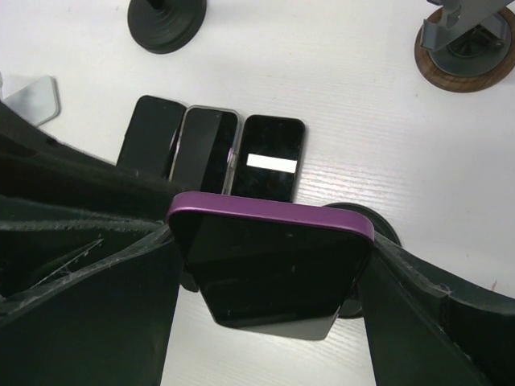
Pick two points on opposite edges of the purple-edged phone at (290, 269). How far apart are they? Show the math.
Physical size ≈ 6.7 cm
Edges: (184, 257), (357, 278)
Apparent size = √((357 - 184)² + (278 - 257)²) = 174 px
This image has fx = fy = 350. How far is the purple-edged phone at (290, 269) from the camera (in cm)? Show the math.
Distance from the camera = focal length × physical size / apparent size = 350 × 6.7 / 174 = 13.5 cm
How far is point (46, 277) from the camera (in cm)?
16.3
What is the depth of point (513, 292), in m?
0.300
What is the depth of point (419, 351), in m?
0.083
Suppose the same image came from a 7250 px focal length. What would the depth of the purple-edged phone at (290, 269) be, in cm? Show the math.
Distance from the camera = focal length × physical size / apparent size = 7250 × 6.7 / 174 = 279.2 cm
